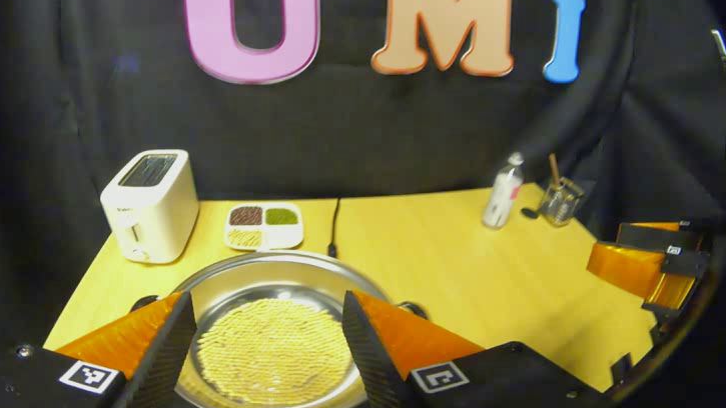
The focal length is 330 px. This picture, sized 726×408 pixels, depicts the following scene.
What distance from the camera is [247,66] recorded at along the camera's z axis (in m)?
0.528

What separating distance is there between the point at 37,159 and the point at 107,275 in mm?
345

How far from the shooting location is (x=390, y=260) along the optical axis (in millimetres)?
609

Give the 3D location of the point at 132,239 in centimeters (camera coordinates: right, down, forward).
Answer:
(-36.7, 8.2, 42.4)

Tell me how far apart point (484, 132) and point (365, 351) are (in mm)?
722

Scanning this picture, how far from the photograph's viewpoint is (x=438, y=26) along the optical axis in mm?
530

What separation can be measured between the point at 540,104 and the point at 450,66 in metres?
0.306

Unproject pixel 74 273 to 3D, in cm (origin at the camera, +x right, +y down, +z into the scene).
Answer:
(-71.3, 25.2, 56.6)

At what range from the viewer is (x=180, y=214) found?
510 mm

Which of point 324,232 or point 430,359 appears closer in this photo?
point 430,359

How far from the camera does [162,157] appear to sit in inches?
21.73

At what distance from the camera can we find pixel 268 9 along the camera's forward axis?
0.463 meters

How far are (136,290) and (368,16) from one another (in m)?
0.693

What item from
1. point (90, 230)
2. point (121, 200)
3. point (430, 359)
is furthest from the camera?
point (90, 230)

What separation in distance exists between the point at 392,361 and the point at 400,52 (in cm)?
60.4

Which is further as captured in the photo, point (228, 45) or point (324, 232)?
point (324, 232)

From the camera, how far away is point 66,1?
305mm

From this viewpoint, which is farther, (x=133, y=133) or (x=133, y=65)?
(x=133, y=133)

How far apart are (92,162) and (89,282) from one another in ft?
1.142

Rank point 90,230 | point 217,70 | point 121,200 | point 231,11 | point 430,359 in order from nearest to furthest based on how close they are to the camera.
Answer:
point 430,359 < point 121,200 < point 231,11 < point 217,70 < point 90,230

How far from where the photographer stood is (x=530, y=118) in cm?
72.7

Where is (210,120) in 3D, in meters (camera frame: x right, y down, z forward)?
(-0.311, -0.195, 0.585)

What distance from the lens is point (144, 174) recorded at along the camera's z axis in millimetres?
482
